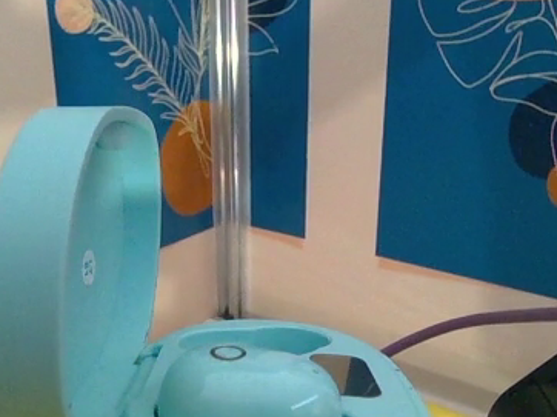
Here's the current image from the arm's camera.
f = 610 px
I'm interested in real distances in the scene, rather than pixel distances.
Prompt: The spot at <473, 179> and the spot at <548, 0>: distance?
Response: 20.3 centimeters

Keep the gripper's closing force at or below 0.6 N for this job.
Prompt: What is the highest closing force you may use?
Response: 0.6 N

Prompt: distance from the point located at <354, 377> to the spot at <219, 106>?
Response: 80.4 centimeters

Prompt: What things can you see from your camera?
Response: I can see an open turquoise case, blue prints with leaf drawings on the wall, a clear upright tube or rod, a purple cable and part of a dark object.

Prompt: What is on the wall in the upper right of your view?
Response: It is a blue print with white line drawings and dark and orange shapes.

Prompt: From the camera, how far is the point located at <354, 377>?
Response: 8.3 centimeters

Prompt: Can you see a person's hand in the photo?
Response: No, there is no person's hand in view.

